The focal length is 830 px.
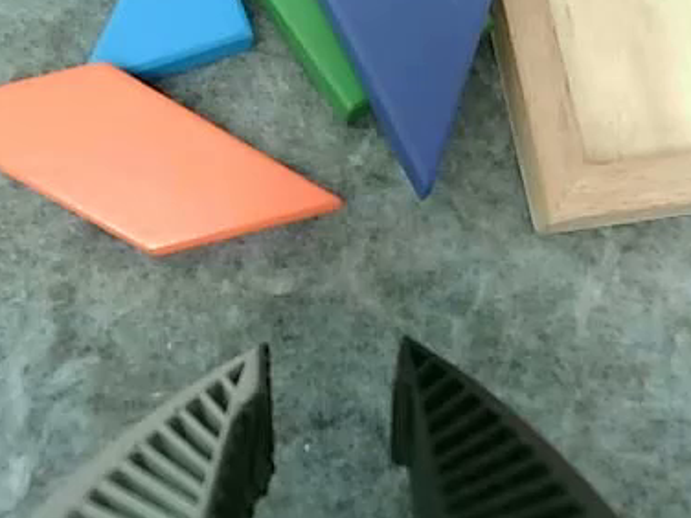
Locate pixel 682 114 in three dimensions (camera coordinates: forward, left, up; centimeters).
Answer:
(15.4, -6.3, 2.7)

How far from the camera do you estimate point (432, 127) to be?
5.20 inches

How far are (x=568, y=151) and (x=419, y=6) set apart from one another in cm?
3.7

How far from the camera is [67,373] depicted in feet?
0.45

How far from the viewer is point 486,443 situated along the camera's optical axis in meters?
0.10

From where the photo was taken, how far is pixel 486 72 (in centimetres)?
15.4

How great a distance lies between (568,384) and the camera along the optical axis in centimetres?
14.3

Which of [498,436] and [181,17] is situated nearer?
[498,436]

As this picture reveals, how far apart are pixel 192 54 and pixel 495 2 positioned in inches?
2.24

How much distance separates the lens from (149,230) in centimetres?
13.3

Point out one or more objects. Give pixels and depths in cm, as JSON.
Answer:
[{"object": "orange parallelogram", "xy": [124, 157], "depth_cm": 13.6}, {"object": "dark blue triangle", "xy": [390, 0], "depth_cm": 13.4}]

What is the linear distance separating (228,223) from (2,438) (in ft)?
0.17

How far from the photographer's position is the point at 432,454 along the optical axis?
0.320 feet

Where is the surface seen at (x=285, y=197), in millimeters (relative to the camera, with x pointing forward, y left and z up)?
(137, 10, 10)

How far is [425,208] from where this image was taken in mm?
148

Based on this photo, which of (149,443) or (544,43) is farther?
(544,43)

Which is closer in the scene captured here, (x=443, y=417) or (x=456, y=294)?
(x=443, y=417)
